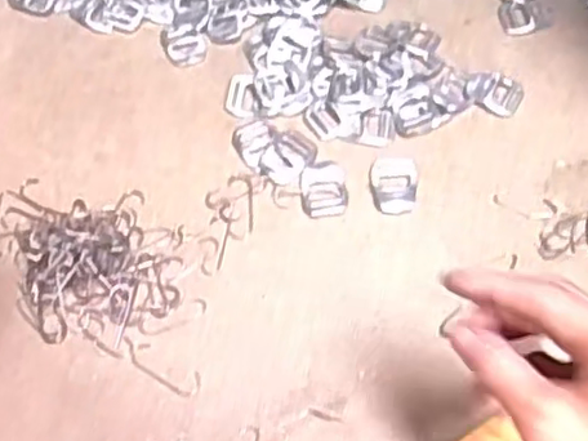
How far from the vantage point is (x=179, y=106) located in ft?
1.87

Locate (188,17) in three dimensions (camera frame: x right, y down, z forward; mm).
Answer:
(-77, -150, 606)

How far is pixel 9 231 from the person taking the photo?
1.725 ft

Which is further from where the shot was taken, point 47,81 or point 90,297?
point 47,81

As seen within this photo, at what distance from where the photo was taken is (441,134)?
0.54 meters

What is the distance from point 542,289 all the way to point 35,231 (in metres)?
0.34

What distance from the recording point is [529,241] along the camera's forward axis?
0.50m

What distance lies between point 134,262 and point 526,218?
0.25m

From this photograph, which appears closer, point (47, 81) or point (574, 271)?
point (574, 271)

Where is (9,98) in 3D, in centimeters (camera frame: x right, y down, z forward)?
(-19.9, -8.5, 58.3)

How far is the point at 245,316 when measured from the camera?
489mm

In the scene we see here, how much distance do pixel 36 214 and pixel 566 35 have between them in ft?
1.28

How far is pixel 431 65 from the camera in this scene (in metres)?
0.57

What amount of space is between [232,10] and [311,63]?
0.08 m

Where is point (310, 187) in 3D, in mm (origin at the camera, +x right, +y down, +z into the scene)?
(11, -21, 528)

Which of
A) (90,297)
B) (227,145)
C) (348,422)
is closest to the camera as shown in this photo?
(348,422)

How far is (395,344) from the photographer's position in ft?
1.53

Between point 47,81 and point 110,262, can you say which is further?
point 47,81

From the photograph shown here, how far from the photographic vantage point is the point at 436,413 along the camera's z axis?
44.4cm

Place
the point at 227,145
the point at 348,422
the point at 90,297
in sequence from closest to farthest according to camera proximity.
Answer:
the point at 348,422
the point at 90,297
the point at 227,145

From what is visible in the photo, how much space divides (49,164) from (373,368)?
258mm

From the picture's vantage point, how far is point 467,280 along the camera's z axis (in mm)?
322

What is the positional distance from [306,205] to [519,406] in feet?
0.84
